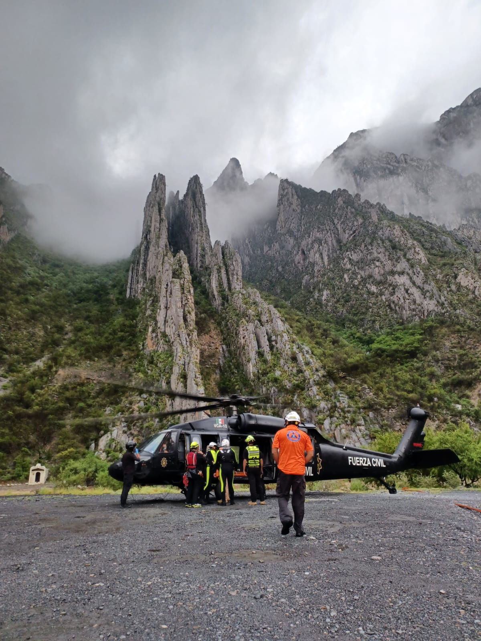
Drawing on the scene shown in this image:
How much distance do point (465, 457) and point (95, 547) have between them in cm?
1638

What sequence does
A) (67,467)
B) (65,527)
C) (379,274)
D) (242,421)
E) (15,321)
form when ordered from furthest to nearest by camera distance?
(379,274) > (15,321) > (67,467) > (242,421) > (65,527)

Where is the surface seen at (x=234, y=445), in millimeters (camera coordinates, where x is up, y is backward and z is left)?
(-3862, -10711, 180)

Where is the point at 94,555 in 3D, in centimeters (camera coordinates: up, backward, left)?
(-282, -416, 176)

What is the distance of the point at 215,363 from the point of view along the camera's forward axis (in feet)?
171

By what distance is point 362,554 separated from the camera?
384 centimetres

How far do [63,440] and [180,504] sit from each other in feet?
102

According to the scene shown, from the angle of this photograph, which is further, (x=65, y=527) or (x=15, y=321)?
(x=15, y=321)

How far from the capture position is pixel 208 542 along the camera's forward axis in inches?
184

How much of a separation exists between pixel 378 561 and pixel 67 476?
20.9 m

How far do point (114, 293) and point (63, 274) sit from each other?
35.9 ft

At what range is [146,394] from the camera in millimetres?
42250

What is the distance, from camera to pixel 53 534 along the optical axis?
5465mm

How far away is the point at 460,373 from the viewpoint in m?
50.8

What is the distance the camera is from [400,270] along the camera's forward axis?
7250 centimetres

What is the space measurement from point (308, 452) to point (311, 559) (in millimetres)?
1468

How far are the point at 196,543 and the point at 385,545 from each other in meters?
2.40

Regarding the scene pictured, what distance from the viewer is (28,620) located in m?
2.43

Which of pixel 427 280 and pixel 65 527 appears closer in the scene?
pixel 65 527

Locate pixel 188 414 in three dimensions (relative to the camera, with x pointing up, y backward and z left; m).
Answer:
(-11.82, -43.53, 6.58)

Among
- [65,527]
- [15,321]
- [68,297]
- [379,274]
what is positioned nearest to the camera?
[65,527]

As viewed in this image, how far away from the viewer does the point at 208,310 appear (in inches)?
2410

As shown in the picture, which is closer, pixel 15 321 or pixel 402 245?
pixel 15 321
